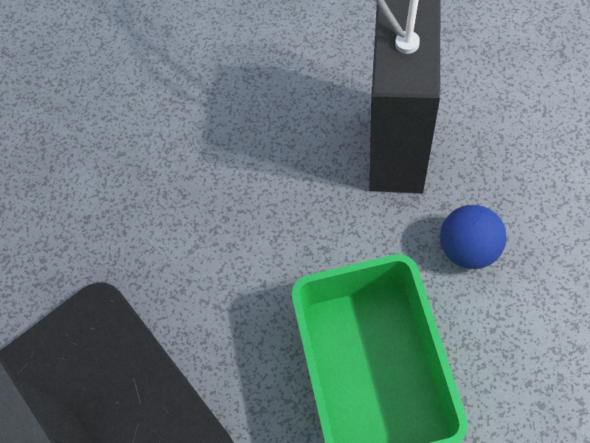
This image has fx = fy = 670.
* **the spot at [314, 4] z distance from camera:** 755mm.
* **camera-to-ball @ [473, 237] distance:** 559mm.
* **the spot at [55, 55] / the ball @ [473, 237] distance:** 507mm.
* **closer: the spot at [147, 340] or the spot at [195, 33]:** The spot at [147, 340].
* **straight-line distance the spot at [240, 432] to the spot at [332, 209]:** 221mm.
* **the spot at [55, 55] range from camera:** 757mm.
